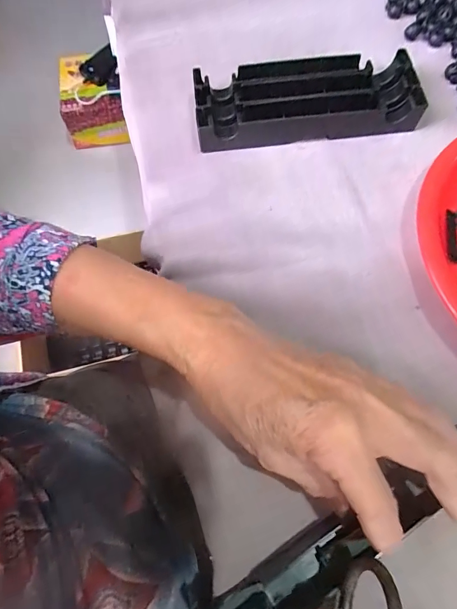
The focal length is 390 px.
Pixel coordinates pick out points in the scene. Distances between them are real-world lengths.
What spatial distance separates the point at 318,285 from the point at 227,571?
0.637ft

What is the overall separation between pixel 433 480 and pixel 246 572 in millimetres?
123

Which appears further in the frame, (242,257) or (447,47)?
(447,47)

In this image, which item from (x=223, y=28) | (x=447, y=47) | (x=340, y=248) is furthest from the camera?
(x=223, y=28)

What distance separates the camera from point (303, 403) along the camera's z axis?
18.1 cm

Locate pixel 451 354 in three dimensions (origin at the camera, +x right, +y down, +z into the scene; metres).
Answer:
(0.157, 0.035, 0.276)

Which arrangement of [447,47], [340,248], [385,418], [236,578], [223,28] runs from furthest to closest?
[223,28], [447,47], [340,248], [236,578], [385,418]

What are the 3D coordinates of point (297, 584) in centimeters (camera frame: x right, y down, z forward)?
(4.0, 16.3, 22.7)

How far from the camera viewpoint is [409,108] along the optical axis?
1.116 feet

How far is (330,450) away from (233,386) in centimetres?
5.4

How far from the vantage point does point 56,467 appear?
258 mm

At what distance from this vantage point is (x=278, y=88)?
34.5cm

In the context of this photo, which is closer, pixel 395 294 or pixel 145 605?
pixel 145 605

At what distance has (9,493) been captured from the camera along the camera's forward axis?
20.7 centimetres

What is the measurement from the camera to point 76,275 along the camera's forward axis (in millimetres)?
237

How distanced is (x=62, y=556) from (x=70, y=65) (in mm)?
1179

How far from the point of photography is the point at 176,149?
0.349m

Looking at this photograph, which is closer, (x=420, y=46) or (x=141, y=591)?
(x=141, y=591)

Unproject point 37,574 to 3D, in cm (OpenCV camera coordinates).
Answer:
(-9.6, 13.5, 19.6)

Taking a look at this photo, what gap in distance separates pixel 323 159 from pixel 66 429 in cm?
30.9

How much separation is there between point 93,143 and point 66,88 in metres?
0.159

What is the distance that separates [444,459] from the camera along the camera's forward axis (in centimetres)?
17.7

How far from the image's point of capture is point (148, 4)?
1.424ft
